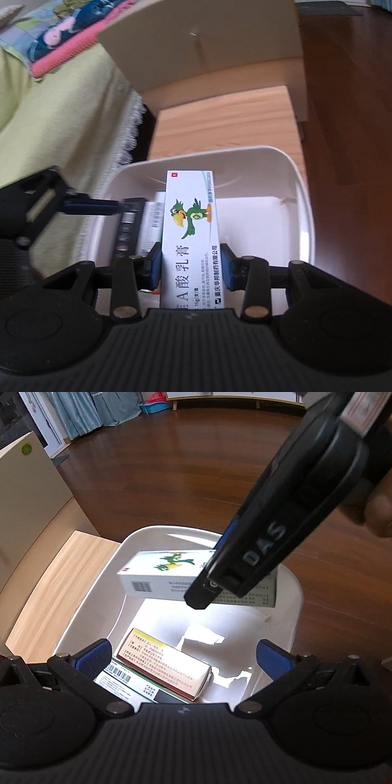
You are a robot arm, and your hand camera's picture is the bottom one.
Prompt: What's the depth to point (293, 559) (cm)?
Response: 59.4

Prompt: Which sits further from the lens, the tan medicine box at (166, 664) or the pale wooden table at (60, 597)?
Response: pale wooden table

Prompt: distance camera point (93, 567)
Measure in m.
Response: 0.405

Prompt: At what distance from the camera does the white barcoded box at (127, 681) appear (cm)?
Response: 23.2

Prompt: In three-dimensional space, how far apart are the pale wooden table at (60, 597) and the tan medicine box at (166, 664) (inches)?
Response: 11.0

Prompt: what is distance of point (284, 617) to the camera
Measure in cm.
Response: 29.6

